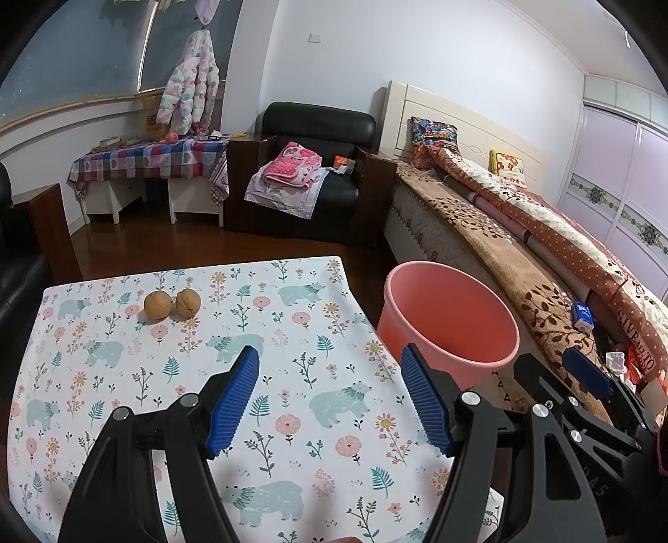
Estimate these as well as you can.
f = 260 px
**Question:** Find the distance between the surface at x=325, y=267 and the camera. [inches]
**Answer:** 15.8 in from the camera.

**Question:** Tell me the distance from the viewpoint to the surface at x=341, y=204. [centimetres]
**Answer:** About 131.8 cm from the camera.

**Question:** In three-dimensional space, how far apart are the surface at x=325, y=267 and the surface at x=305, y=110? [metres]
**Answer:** I get 1.616 m.

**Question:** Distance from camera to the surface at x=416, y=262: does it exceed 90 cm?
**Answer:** no

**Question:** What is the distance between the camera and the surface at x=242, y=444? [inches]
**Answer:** Roughly 7.2 in from the viewpoint.

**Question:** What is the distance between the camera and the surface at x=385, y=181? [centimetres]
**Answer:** Looks like 127.5 cm.

